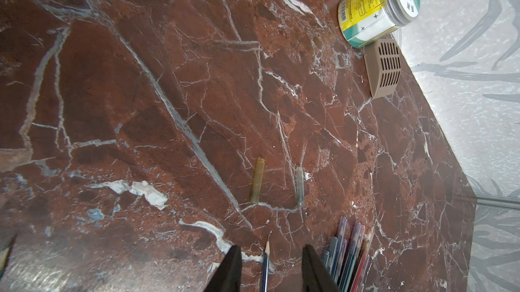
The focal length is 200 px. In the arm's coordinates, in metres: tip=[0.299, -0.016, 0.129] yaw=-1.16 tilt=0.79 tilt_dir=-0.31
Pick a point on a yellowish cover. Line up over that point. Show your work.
Yellowish cover: pixel (257, 181)
Going straight down, the gripper lands at: (205, 208)
Error right in the picture ~ 0.055 m
Error up in the picture ~ 0.023 m
Picture right, in the arm's axes = (cos(yaw), sin(yaw)) = (cos(-1.16), sin(-1.16)) = (0.399, -0.917)
Picture up, in the arm's axes = (-sin(yaw), cos(yaw)) = (0.917, 0.399)
Move = error right * picture right + error up * picture up = 0.055 * (0.399, -0.917) + 0.023 * (0.917, 0.399) = (0.043, -0.041) m
Target = tip + move = (0.299, -0.016) + (0.043, -0.041) = (0.342, -0.057) m
Distance to move = sqrt(0.043**2 + (-0.041)**2) = 0.059 m
Lined up before the move (within 0.02 m)? 0.059 >= 0.02, so no
